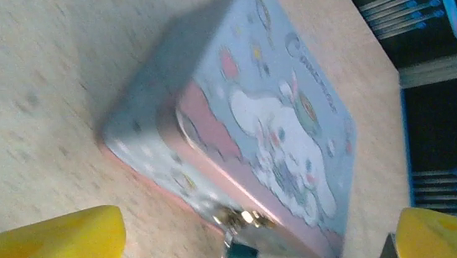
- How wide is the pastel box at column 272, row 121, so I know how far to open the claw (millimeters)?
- roughly 185 mm
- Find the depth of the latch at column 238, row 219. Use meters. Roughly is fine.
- I'd say 0.19 m.
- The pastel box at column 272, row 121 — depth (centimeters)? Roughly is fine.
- Roughly 19 cm.
